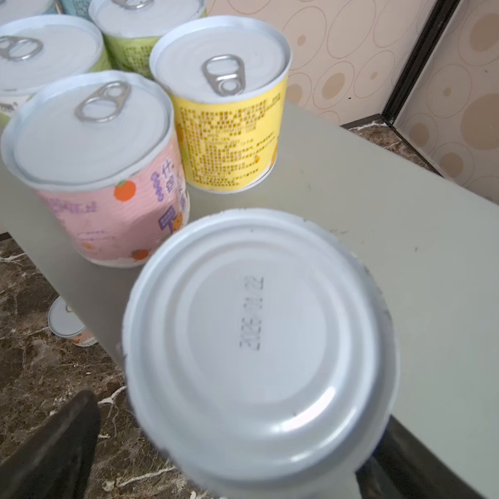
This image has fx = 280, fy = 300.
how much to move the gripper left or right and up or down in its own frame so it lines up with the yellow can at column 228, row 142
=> 6 mm to the right, 69 mm up.
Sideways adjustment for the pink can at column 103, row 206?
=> 48 mm to the left.
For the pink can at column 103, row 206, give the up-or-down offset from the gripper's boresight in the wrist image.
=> 50 mm up.
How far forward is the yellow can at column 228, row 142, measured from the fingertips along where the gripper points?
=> 96 mm.
